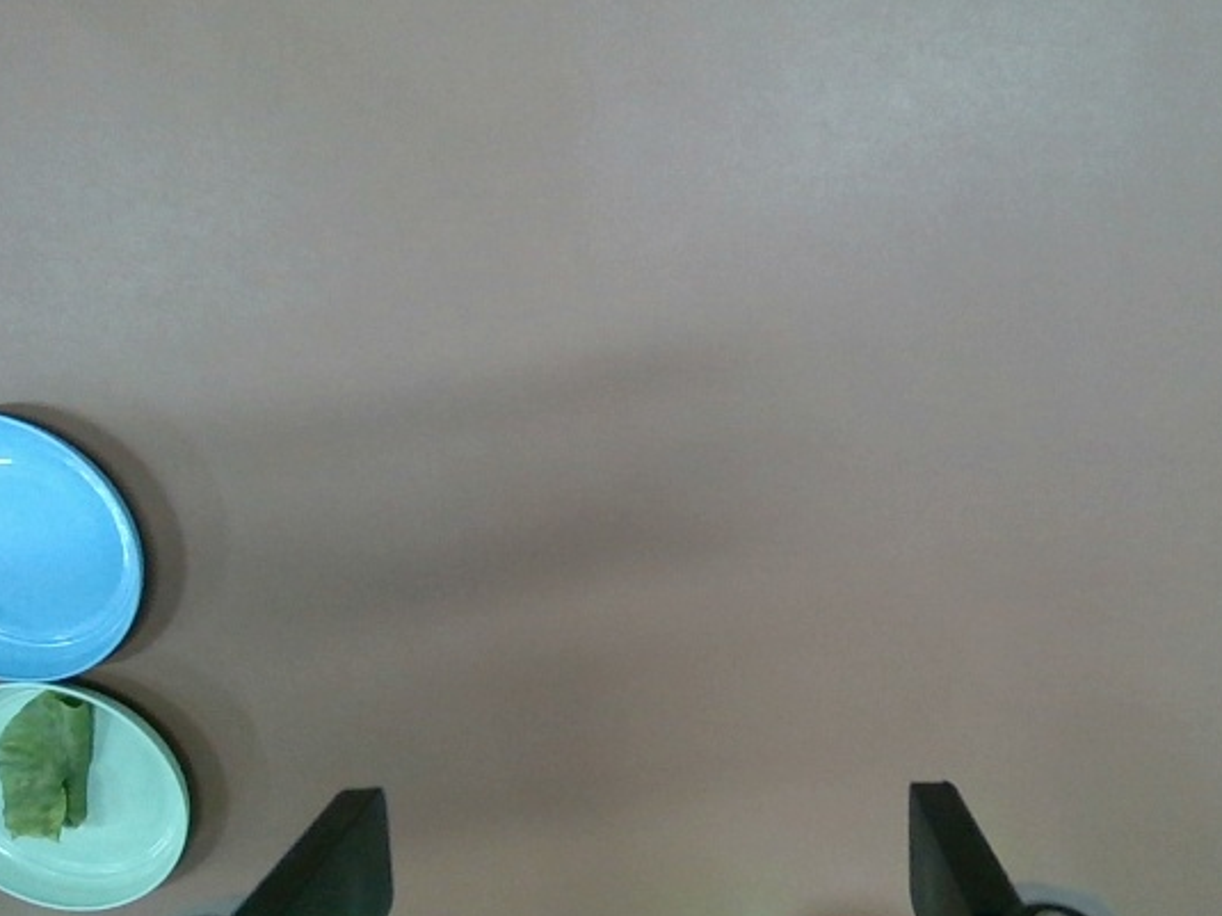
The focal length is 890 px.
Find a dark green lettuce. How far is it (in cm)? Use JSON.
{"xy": [46, 764], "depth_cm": 65.0}
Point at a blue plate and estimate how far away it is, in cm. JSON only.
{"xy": [46, 547], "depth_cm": 61.6}
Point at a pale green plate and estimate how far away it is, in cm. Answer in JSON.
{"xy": [122, 825], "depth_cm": 67.8}
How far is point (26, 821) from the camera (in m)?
0.642
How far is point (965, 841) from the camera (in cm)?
12.6
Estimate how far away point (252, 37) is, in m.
0.525
